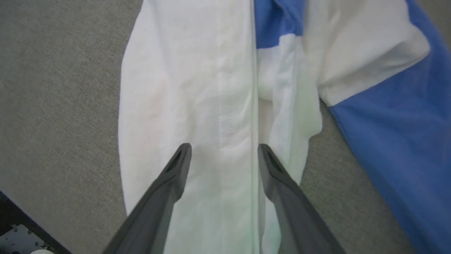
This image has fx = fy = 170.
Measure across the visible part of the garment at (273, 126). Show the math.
Actual size: about 20.9 cm
Edge pixels: (118, 126), (398, 126)
Size in the image = 398 - 118 = 280 px
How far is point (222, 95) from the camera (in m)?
0.12
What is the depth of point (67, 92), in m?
0.15
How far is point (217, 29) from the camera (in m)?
0.12
